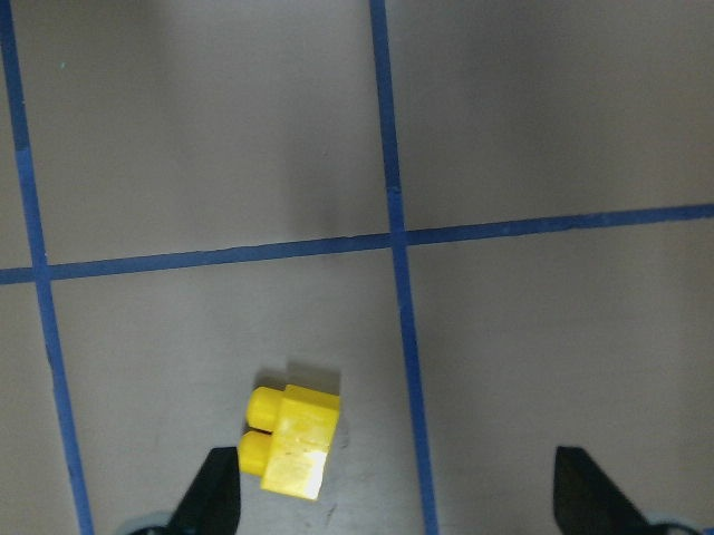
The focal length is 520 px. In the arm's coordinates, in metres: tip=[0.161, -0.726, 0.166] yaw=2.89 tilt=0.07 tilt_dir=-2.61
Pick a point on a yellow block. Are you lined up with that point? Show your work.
Yellow block: pixel (301, 417)
Going straight down, the gripper lands at: (369, 342)
Error right in the picture ≈ -0.043 m
Error up in the picture ≈ -0.043 m
Picture right, in the arm's axes = (cos(yaw), sin(yaw)) = (cos(2.89), sin(2.89)) = (-0.969, 0.249)
Picture up, in the arm's axes = (-sin(yaw), cos(yaw)) = (-0.249, -0.969)
Move = error right × picture right + error up × picture up = -0.043 × (-0.969, 0.249) + (-0.043) × (-0.249, -0.969) = (0.052, 0.031) m
New position = tip + move = (0.161, -0.726) + (0.052, 0.031) = (0.213, -0.695) m
Length of the move = √(0.052² + 0.031²) = 0.061 m
Lined up (within 0.02 m)? 0.061 ≥ 0.02, so no
